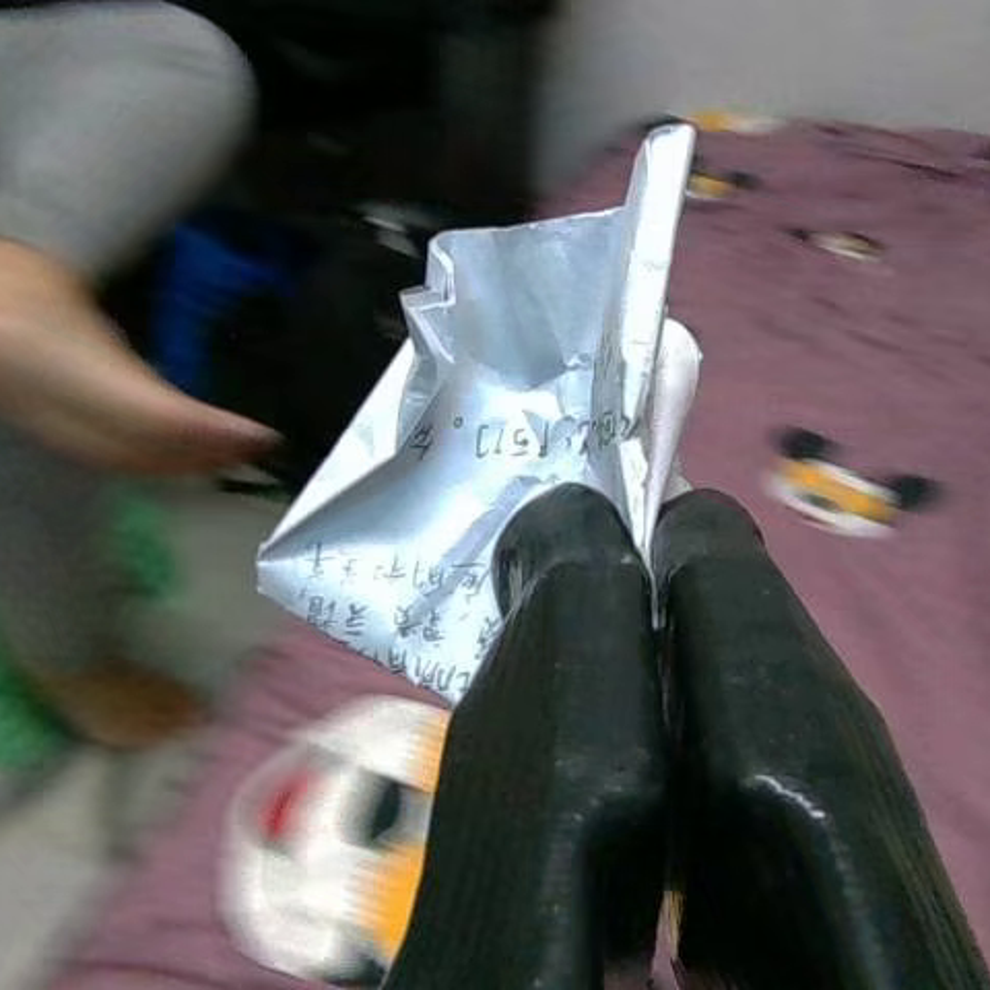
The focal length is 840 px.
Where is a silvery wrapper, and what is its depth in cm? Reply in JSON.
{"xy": [512, 394], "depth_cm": 12.9}
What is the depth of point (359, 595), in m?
0.12
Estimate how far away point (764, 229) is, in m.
1.01
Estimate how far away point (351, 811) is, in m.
0.44
